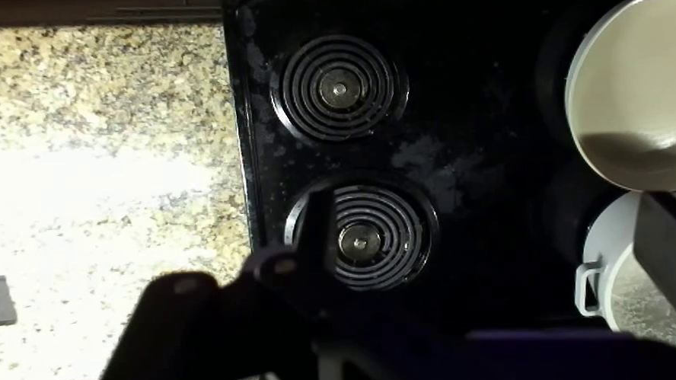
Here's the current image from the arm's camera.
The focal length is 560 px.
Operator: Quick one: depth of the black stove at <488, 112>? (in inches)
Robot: 30.9
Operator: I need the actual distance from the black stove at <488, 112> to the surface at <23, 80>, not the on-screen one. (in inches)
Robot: 25.7
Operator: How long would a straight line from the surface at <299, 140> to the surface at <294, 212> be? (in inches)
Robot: 4.4
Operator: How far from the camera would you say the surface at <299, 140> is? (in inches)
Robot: 31.2
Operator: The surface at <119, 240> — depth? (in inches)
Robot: 36.1
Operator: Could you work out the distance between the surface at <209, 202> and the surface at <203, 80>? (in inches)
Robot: 7.6
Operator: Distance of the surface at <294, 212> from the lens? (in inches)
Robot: 33.0
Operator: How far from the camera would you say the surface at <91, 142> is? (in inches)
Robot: 33.5
